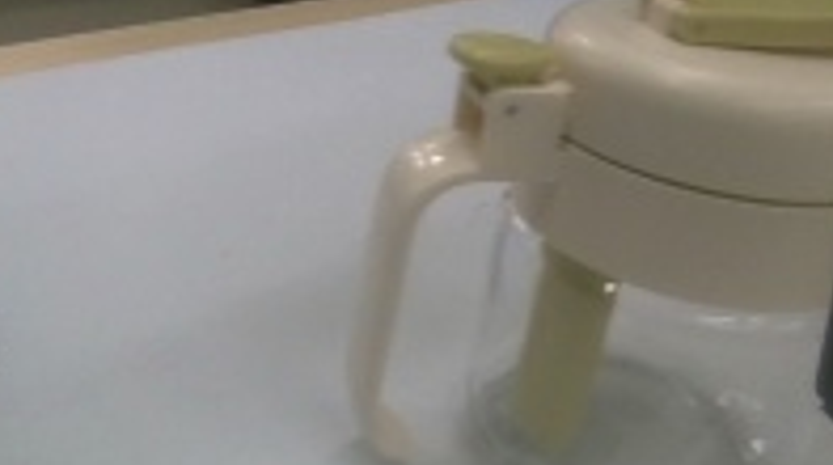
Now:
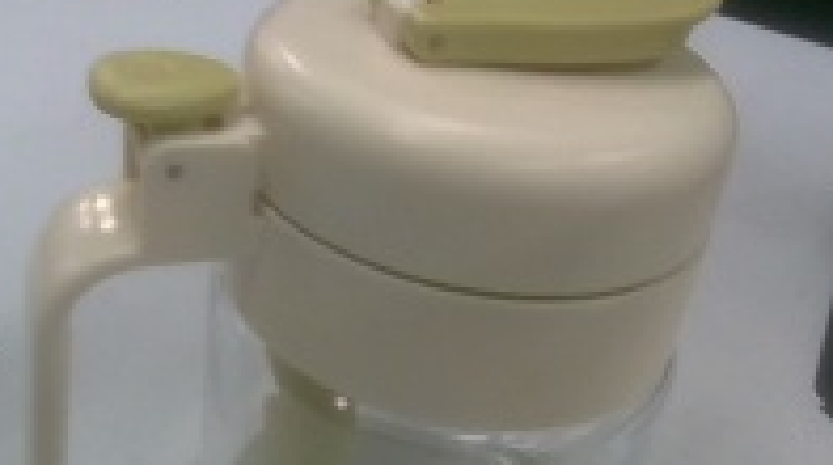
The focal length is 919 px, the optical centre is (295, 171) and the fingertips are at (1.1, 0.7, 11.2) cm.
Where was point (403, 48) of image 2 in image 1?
[672, 34]
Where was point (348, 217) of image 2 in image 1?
[636, 143]
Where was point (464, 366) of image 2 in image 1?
[717, 252]
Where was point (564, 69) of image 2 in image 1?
[792, 51]
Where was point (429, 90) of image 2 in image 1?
[694, 58]
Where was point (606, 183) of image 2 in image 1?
[829, 122]
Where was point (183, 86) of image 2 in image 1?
[515, 53]
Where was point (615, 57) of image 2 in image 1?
[831, 43]
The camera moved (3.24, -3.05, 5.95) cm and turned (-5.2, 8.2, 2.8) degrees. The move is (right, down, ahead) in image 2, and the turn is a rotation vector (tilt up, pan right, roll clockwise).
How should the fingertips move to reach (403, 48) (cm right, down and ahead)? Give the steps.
Same point in image 1: (672, 34)
Lens distortion: small
Corrected for the turn = (672, 34) rotated by (5.2, -8.2, -2.8) degrees = (522, -59)
Parallax in x = 522 - 403 = 119 px
Pixels from centre = 522 - 295 = 227 px
Depth = (focal length · move right - pixels from centre · move ahead) / parallax = (919 · 3.24 - 227 · 5.95) / 119 = (2977.56 - 1350.65) / 119 = 1626.91 / 119 = 13.7 cm
Right of the camera = (x - centre x) · depth / focal length = (403 - 295) · 13.7 / 919 = 1.6 cm
Down from the camera = (y - centre y) · depth / focal length = (48 - 171) · 13.7 / 919 = -1.8 cm
Offset = (right, down, depth) - fingertips = (1.6, -1.8, 13.7) - (1.1, 0.7, 11.2) = (0.5, -2.5, 2.5) cm
Between the fingers? no
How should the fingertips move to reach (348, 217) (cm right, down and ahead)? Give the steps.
Same point in image 1: (636, 143)
Lens distortion: small
Corrected for the turn = (636, 143) rotated by (5.2, -8.2, -2.8) degrees = (491, 49)
Parallax in y = 49 - 217 = -168 px
Pixels from centre = 49 - 171 = -122 px
Depth = (focal length · move down - pixels from centre · move ahead) / parallax = (919 · (-3.05) - (-122) · 5.95) / (-168) = (-2802.95 - (-725.9)) / (-168) = -2077.05 / (-168) = 12.4 cm
Right of the camera = (x - centre x) · depth / focal length = (348 - 295) · 12.4 / 919 = 0.7 cm
Down from the camera = (y - centre y) · depth / focal length = (217 - 171) · 12.4 / 919 = 0.6 cm
Offset = (right, down, depth) - fingertips = (0.7, 0.6, 12.4) - (1.1, 0.7, 11.2) = (-0.4, -0.1, 1.2) cm
Between the fingers? maybe
